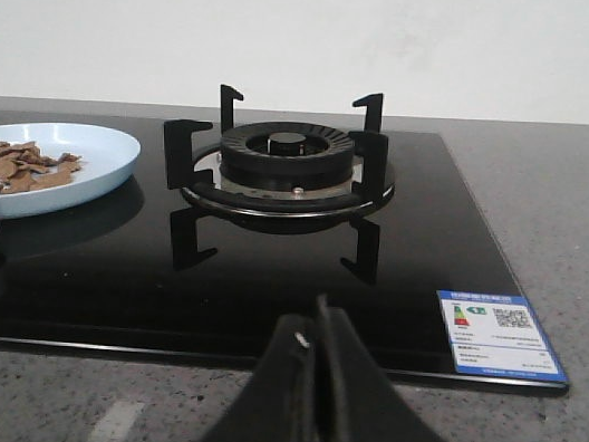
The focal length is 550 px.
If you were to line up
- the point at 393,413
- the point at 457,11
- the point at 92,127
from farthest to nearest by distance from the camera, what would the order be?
1. the point at 457,11
2. the point at 92,127
3. the point at 393,413

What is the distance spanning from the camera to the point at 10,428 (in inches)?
8.41

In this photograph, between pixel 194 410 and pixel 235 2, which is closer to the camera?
pixel 194 410

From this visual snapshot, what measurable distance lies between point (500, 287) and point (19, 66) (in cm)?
69.3

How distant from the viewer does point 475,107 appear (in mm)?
707

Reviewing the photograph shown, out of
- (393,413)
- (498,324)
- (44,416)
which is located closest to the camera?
(393,413)

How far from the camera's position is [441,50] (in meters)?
0.680

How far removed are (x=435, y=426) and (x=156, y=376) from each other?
117mm

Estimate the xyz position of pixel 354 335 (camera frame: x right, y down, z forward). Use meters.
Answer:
(0.011, 0.021, 0.101)

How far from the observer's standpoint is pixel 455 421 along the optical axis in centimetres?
22.0

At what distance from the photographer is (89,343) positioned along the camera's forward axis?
0.253m

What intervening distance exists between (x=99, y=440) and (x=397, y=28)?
597mm

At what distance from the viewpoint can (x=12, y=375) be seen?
241mm

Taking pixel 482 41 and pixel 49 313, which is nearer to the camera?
pixel 49 313

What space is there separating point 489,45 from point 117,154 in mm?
466

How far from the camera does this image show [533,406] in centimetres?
22.9

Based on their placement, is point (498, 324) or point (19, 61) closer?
point (498, 324)

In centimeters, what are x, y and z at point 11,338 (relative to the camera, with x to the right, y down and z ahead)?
(-12.8, 5.3, 25.5)

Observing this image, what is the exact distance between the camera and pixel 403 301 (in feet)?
0.936

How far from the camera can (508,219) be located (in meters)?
0.408

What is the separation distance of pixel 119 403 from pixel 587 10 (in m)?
0.673

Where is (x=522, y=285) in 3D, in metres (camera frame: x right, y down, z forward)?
(0.132, 0.037, 0.319)

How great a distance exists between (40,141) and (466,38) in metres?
0.497
